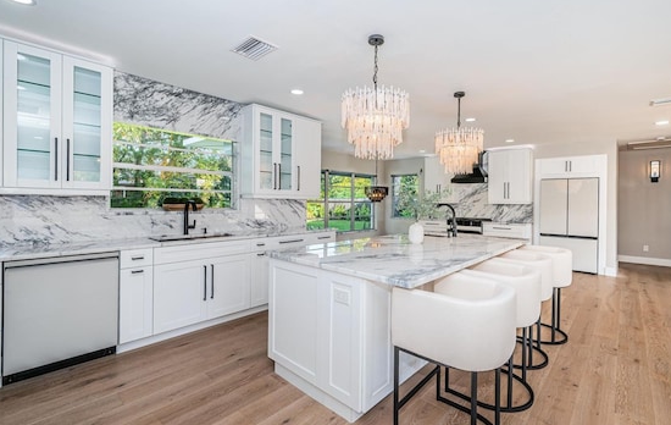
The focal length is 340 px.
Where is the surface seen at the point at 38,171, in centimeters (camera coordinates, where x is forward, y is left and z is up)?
(277, 229, 31)

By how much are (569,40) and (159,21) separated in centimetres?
290

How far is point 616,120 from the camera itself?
440 cm

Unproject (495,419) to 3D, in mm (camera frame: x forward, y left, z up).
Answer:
(1716, -862, -1108)

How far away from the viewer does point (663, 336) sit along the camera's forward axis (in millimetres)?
3028

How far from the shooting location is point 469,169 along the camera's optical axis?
3496 millimetres

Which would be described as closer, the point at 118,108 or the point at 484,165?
the point at 118,108

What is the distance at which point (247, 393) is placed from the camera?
2263 mm

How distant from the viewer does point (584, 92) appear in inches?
134

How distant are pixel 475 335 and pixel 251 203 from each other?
3.40m

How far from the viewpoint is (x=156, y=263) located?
3.04m

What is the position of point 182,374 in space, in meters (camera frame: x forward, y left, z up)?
(2.54, 1.13, -1.20)

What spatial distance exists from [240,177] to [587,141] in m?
5.94

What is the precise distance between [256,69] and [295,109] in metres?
1.23

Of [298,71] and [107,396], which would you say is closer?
[107,396]

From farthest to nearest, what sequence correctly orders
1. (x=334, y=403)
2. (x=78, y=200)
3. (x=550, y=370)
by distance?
1. (x=78, y=200)
2. (x=550, y=370)
3. (x=334, y=403)

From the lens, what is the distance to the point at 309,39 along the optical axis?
255 cm

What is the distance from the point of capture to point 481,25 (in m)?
2.25

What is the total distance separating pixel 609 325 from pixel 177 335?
4381 mm

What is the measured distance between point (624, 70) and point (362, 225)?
6429mm

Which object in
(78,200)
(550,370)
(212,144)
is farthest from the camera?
(212,144)

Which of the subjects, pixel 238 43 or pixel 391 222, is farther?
pixel 391 222

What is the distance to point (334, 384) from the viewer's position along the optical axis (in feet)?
6.61
